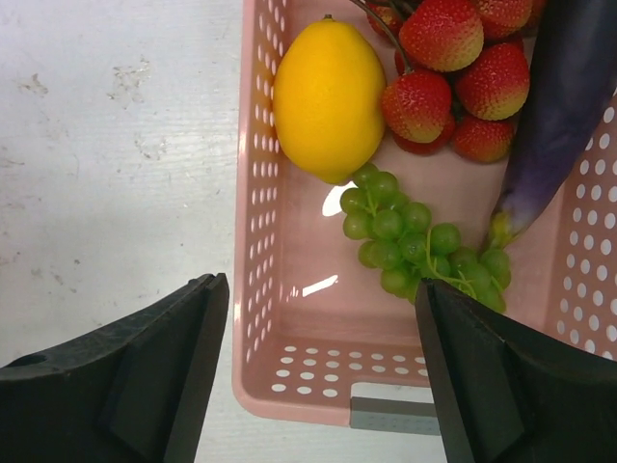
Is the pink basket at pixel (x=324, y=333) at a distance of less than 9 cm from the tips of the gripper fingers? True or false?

False

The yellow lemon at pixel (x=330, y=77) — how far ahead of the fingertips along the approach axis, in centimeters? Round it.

12 cm

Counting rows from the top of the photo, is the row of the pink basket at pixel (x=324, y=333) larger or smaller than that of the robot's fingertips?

Larger

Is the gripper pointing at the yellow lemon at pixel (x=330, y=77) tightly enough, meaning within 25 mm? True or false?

True

